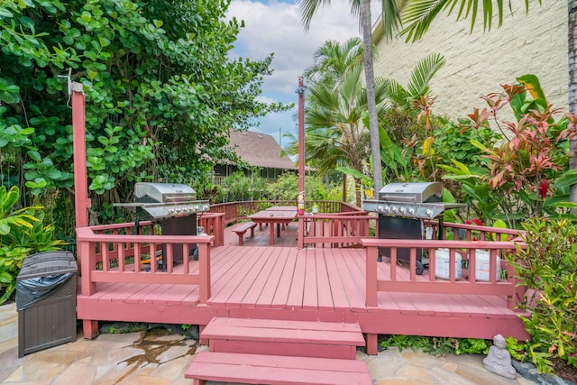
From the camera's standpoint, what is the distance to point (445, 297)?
2.53 meters

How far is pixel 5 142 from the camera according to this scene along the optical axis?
269 centimetres

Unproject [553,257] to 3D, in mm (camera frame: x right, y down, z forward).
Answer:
(2064, 506, 1977)

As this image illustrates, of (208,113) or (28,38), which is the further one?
(208,113)

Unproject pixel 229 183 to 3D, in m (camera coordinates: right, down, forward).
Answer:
(-2.38, -0.36, 10.20)

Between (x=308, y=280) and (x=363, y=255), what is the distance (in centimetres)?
147

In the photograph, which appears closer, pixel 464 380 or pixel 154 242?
pixel 464 380

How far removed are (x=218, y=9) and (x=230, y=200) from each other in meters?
6.67

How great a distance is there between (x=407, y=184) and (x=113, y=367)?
3.51m

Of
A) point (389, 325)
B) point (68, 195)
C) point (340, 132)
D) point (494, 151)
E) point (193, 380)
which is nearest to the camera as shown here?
point (193, 380)

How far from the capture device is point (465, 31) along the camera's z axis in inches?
230

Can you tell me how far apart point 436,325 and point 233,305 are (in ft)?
5.96

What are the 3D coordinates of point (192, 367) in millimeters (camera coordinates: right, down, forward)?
(-709, 1292, 1872)

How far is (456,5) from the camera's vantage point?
598 cm

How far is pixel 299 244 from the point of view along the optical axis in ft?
14.6

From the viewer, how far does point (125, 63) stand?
384 cm

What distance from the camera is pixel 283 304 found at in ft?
7.62

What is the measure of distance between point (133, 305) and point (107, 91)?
9.09ft

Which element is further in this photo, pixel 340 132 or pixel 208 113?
pixel 340 132

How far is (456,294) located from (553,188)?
198cm

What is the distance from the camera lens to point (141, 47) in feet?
12.0

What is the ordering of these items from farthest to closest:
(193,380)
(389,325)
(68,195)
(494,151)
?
(68,195)
(494,151)
(389,325)
(193,380)

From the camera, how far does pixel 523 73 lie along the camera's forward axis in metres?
4.55
